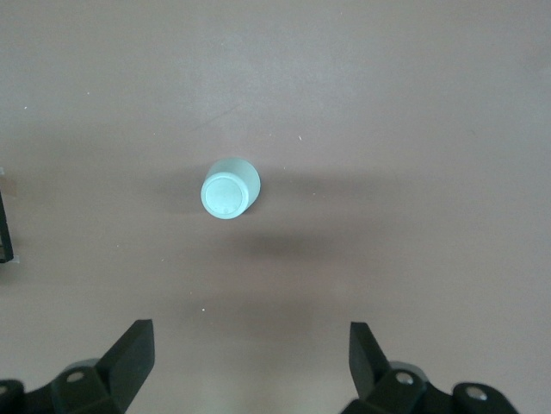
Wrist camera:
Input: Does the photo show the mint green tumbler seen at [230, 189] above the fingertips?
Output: Yes
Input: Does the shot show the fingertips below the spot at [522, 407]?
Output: No
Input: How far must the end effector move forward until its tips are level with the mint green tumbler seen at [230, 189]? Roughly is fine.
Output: 23cm
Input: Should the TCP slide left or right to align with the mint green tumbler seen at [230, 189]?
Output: Left
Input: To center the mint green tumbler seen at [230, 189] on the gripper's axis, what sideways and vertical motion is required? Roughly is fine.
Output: Left 4cm; up 6cm
